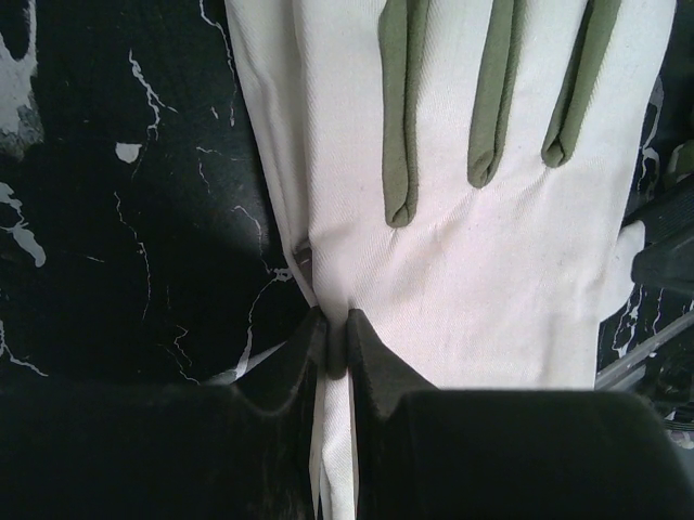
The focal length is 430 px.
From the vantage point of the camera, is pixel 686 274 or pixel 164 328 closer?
pixel 164 328

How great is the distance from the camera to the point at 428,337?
174 mm

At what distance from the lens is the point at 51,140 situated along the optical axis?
0.10 meters

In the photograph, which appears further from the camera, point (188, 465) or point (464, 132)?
point (464, 132)

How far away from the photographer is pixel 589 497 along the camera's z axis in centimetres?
2.9

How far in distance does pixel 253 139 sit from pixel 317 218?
0.095 feet

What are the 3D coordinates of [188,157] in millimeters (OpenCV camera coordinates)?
(-41, -29, 115)

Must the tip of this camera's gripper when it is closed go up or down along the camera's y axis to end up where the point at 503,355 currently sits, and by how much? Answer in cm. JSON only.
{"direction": "down", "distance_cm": 2.6}

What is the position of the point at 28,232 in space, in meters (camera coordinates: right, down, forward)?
(-0.076, -0.008, 0.103)

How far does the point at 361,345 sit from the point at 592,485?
76 millimetres

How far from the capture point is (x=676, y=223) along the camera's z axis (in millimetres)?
217

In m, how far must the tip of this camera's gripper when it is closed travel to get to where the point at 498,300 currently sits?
0.08

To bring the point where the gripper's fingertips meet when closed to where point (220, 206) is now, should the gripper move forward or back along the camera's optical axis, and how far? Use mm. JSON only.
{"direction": "back", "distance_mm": 26}

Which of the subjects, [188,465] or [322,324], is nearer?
[188,465]

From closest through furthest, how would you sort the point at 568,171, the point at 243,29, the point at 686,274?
1. the point at 243,29
2. the point at 686,274
3. the point at 568,171

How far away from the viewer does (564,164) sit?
0.613 feet

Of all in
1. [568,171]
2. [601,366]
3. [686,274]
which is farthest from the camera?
[601,366]

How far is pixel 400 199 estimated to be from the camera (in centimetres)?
14.4

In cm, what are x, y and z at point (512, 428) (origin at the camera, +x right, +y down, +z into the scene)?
(1.3, 1.3, 3.2)

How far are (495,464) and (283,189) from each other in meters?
0.11

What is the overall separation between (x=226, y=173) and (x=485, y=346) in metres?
0.14

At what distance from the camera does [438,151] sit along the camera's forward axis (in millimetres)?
143

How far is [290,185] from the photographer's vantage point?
4.92 inches

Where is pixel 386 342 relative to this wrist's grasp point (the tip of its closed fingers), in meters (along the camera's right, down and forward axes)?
(0.019, 0.011, 0.013)

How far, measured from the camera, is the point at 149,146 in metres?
0.11

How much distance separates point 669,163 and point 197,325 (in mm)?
252

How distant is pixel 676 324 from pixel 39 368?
0.39m
